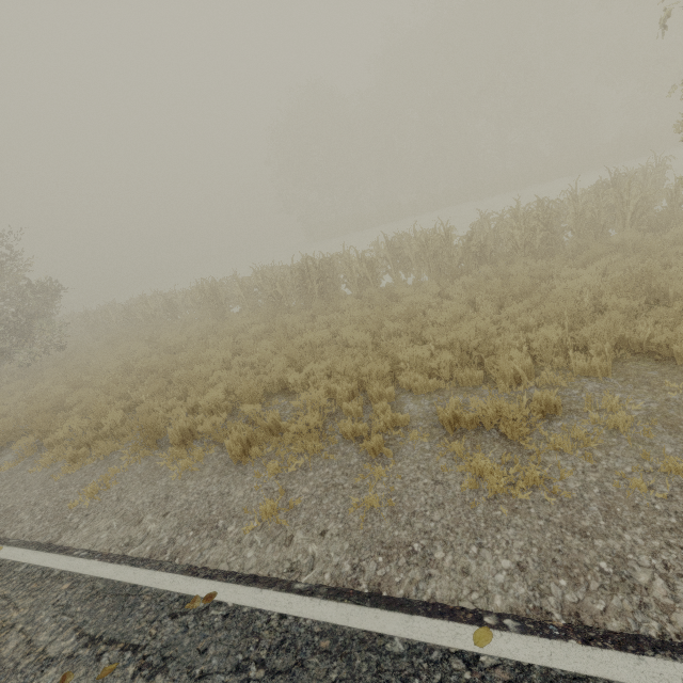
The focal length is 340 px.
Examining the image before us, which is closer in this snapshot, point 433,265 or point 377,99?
point 433,265

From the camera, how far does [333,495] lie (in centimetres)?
422

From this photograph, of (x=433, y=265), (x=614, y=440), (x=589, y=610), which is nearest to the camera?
(x=589, y=610)

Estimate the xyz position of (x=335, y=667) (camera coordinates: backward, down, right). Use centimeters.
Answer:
(-250, 238, -4)

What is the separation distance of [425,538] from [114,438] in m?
7.22

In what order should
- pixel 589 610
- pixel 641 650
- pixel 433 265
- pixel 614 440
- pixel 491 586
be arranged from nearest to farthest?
1. pixel 641 650
2. pixel 589 610
3. pixel 491 586
4. pixel 614 440
5. pixel 433 265

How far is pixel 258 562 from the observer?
11.9ft

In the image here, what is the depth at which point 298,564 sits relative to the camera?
3.50m

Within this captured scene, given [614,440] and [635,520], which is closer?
[635,520]

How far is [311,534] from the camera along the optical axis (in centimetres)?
380

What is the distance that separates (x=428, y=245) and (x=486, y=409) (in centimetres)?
805

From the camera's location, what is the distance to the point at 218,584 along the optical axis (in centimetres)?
342

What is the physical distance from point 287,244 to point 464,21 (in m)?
33.2

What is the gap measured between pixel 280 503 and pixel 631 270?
27.9 ft

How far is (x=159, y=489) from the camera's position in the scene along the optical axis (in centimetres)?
539

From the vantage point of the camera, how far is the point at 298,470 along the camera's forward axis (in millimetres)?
4836

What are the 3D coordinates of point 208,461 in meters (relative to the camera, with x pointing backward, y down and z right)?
(-5.68, 2.00, -2.21)

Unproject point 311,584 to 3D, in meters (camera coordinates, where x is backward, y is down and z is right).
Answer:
(-3.24, 2.30, -0.29)

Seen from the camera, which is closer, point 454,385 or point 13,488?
point 454,385
